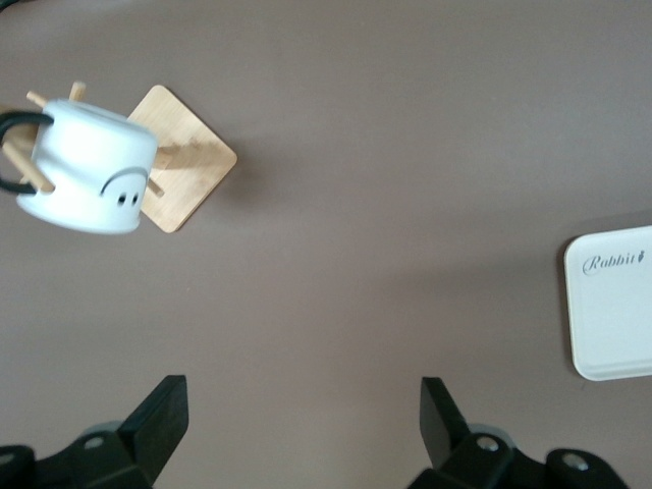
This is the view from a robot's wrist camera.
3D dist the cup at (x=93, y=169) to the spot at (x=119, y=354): 0.43 metres
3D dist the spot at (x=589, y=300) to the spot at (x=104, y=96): 0.78 metres
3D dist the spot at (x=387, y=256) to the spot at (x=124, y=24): 0.51 metres
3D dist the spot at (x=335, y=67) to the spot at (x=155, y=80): 0.27 metres
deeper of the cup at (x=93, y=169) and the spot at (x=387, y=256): the spot at (x=387, y=256)
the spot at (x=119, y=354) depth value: 0.63 metres
